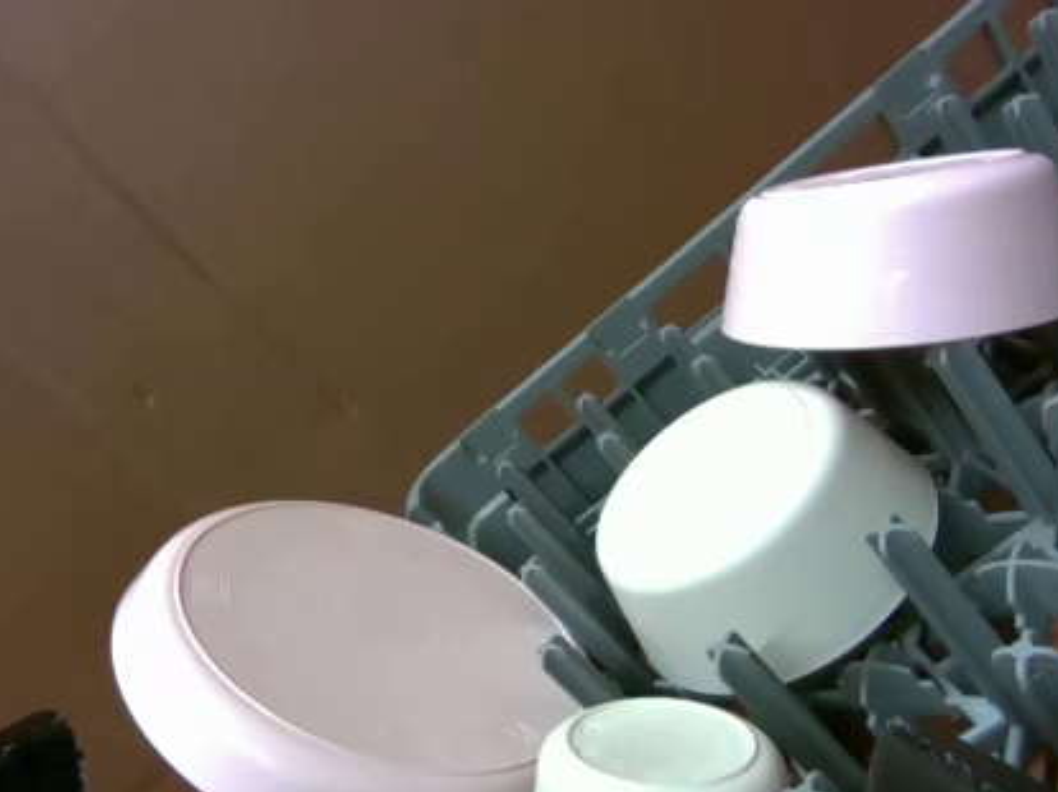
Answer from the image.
Question: Give me the width of the white bowl at pixel column 750, row 502, please.
Answer: 10.3 centimetres.

Question: What depth does the camera see the white bowl at pixel column 750, row 502 at?
Answer: 25.6 centimetres.

